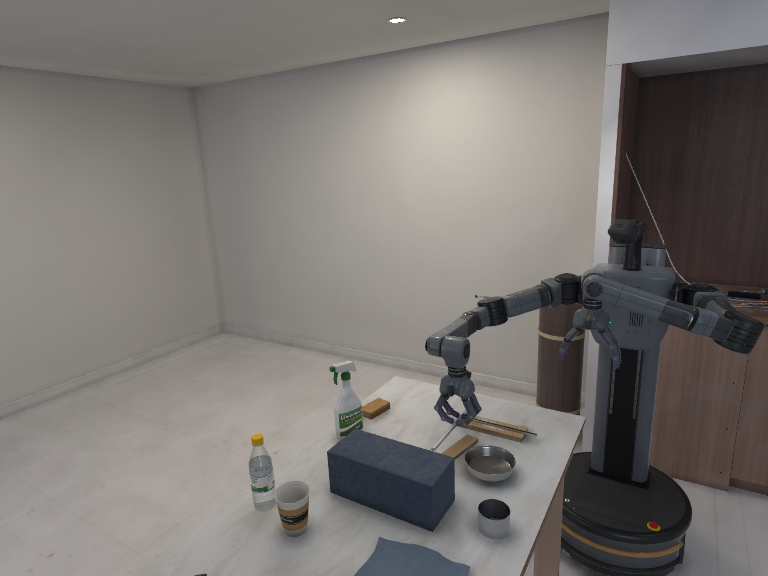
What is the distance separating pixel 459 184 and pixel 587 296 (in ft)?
7.06

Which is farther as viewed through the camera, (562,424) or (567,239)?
(567,239)

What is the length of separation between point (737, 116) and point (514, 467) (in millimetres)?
2357

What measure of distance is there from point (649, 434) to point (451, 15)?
7.828 ft

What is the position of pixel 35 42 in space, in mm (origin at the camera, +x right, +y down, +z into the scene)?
(-2067, -1456, 2913)

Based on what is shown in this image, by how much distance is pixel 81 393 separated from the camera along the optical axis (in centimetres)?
401.6

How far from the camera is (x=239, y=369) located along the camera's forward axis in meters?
4.35

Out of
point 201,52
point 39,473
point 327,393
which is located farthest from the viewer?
point 327,393

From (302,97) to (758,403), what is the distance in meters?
3.71

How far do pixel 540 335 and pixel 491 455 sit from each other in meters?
1.53

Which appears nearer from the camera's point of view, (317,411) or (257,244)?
(317,411)

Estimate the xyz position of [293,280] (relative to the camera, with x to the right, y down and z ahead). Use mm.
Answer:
(-855, -71, 4639)

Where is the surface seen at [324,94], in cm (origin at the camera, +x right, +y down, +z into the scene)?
(-48.1, -156.5, 397.1)

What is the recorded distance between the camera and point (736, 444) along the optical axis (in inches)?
96.61

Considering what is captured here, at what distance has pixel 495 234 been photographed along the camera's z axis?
3.50 metres

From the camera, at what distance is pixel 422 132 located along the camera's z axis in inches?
141.88

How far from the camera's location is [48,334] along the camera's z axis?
3877mm

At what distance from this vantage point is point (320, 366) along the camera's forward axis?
433.3cm

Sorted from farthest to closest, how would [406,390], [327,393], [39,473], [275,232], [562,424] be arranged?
[275,232] > [327,393] > [39,473] > [406,390] > [562,424]

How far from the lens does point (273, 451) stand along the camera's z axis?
10.079ft

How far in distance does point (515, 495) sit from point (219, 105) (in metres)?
4.40

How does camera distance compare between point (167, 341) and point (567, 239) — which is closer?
point (567, 239)

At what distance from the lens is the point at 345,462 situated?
4.473 feet
